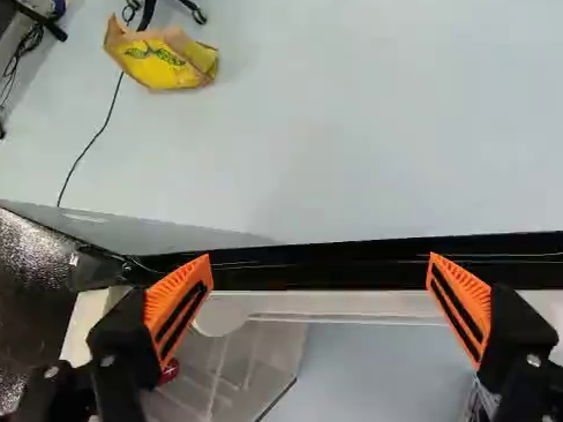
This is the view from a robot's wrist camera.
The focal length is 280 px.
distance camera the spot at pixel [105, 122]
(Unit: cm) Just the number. 176.5
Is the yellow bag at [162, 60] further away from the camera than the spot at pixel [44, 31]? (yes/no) No.
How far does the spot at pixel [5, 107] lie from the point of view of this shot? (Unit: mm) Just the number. 2377
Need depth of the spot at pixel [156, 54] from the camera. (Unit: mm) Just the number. 1349
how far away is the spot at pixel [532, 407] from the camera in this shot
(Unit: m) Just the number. 0.081
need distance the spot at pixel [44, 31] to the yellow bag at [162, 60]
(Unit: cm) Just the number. 174.7
